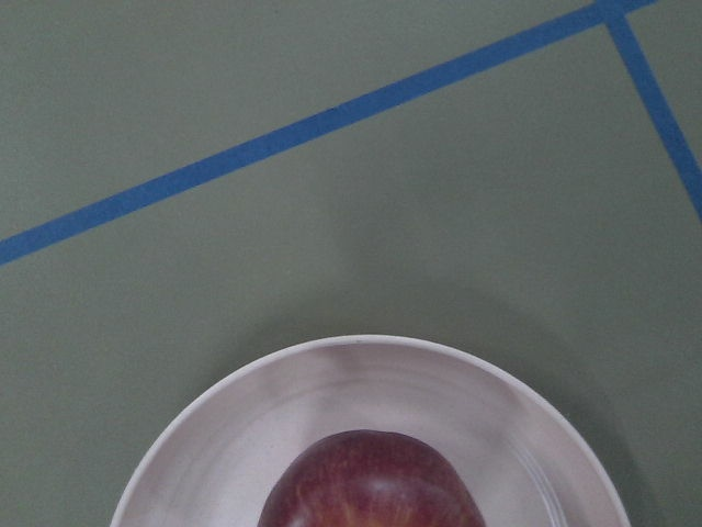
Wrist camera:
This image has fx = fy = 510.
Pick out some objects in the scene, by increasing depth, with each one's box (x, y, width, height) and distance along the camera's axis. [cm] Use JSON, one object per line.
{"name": "red apple", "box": [258, 430, 227, 97], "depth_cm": 15.7}
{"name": "white bowl", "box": [111, 336, 519, 191], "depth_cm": 20.5}

